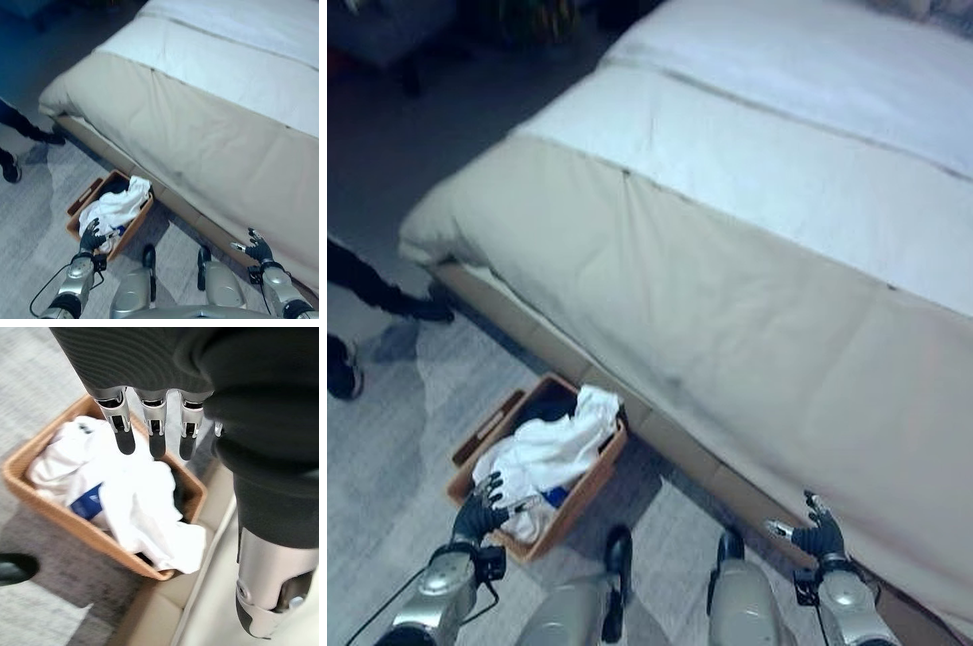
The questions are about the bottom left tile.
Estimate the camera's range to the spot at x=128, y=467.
Around 41.6 cm.
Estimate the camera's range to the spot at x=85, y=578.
Around 55.0 cm.
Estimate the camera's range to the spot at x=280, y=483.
Around 5.0 cm.
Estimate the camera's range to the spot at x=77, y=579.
Around 54.2 cm.
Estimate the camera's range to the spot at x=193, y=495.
Around 56.0 cm.
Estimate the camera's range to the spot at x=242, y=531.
Around 7.0 cm.
